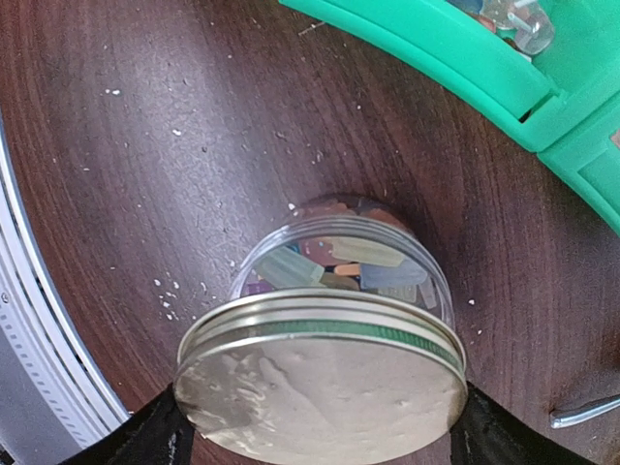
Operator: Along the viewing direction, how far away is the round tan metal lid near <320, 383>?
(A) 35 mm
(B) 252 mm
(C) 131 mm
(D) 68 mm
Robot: (D)
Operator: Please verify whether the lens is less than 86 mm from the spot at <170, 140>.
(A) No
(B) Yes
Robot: (A)
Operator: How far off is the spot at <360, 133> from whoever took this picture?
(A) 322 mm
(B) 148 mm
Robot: (B)
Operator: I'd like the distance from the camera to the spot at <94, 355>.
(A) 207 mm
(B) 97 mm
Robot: (A)
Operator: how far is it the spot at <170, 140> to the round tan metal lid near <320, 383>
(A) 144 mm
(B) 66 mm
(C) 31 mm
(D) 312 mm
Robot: (A)
